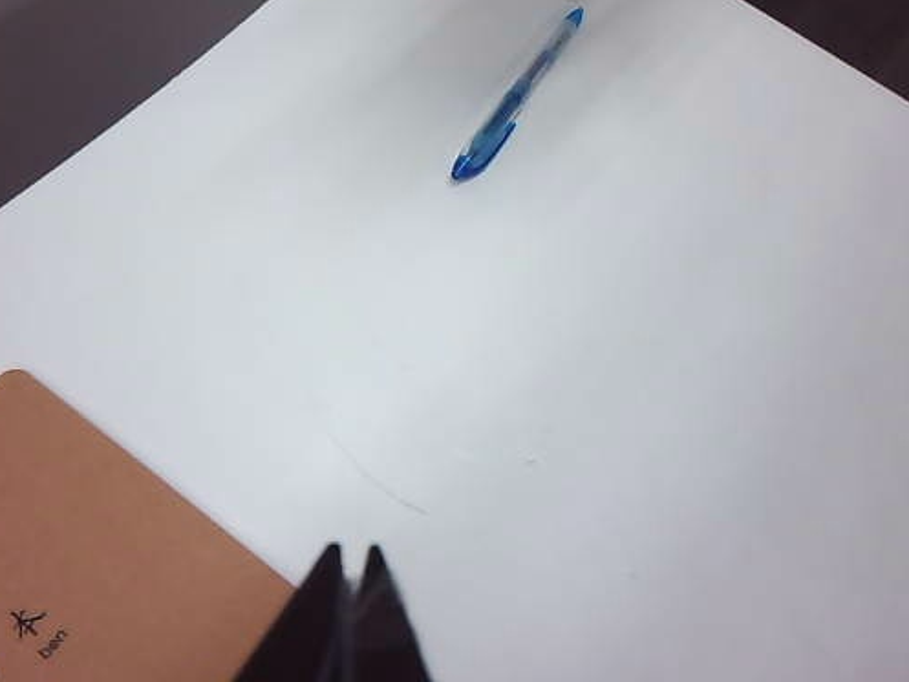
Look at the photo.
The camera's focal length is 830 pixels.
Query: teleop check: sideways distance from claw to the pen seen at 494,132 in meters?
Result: right: 0.040 metres
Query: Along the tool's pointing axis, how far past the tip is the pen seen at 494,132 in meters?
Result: 0.359 metres
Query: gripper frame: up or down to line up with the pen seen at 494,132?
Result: down
